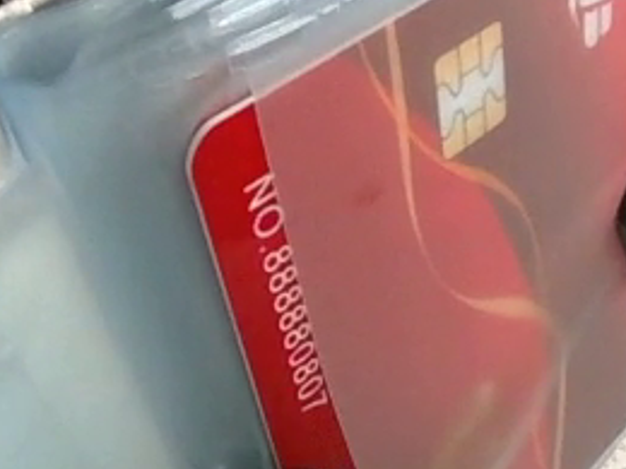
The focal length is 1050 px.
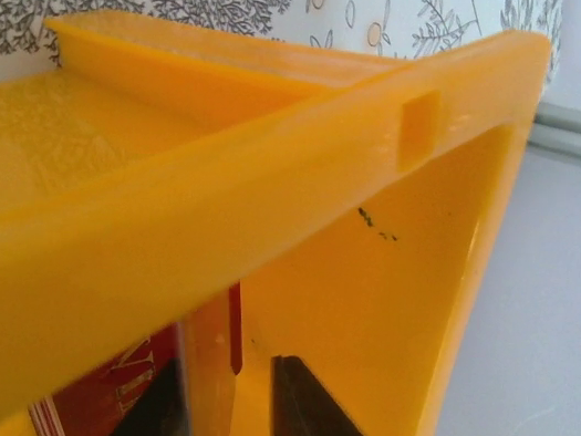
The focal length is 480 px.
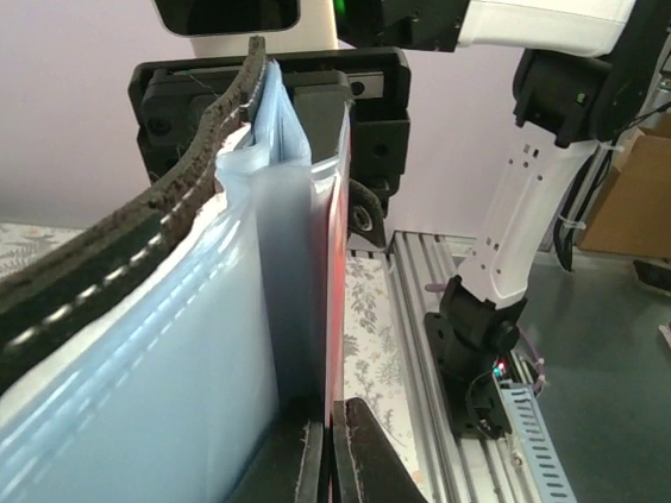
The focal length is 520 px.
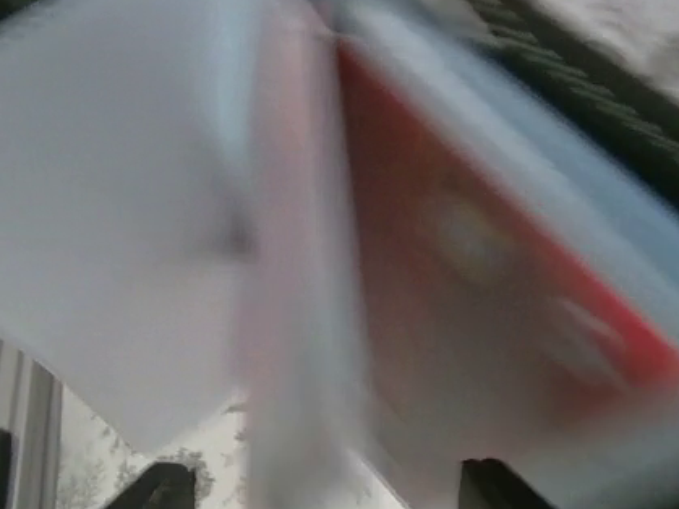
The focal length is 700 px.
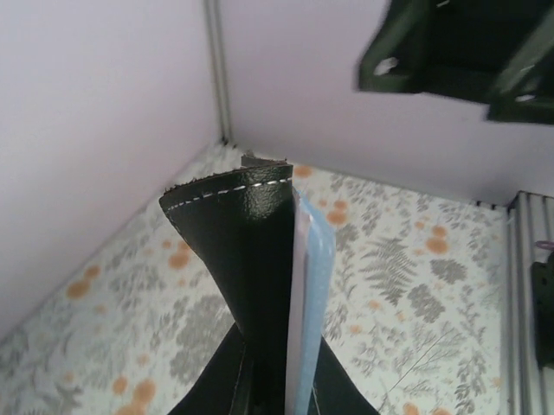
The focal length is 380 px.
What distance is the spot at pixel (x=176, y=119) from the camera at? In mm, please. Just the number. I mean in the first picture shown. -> 74
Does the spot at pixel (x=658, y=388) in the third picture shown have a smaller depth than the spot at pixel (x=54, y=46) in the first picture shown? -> No.
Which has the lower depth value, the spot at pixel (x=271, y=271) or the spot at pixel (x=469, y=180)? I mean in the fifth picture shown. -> spot at pixel (x=271, y=271)
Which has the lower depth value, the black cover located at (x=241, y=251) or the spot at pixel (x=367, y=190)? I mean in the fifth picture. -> black cover located at (x=241, y=251)
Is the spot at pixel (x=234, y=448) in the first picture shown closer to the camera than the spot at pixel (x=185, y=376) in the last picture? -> Yes.
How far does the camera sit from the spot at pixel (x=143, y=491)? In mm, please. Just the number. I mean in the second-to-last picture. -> 81
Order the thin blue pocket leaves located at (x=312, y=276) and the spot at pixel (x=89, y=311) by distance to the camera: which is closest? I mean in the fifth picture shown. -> thin blue pocket leaves located at (x=312, y=276)
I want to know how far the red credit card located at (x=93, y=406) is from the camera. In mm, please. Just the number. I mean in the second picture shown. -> 103
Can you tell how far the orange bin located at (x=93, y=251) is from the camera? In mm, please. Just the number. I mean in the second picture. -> 38
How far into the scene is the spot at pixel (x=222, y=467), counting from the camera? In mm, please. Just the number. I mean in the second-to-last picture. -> 408
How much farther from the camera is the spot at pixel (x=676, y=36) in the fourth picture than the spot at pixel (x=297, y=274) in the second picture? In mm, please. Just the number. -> 316
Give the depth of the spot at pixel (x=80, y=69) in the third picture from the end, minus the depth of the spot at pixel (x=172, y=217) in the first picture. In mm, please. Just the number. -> 646
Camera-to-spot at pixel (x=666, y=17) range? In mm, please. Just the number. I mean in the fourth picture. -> 445
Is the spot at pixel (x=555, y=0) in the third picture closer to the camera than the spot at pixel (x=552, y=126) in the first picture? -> No.
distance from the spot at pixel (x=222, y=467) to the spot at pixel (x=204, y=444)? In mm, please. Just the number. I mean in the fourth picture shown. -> 24
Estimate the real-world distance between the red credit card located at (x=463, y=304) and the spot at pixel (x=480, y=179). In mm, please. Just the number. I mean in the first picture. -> 14
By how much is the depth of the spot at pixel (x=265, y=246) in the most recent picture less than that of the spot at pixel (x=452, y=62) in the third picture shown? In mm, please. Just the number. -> 679
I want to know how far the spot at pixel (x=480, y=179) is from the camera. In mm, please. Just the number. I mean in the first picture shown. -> 98
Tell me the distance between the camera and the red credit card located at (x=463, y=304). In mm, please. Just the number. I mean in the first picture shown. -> 104
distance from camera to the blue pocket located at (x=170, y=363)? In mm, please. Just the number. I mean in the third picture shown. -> 63
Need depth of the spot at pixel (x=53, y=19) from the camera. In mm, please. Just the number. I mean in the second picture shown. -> 87
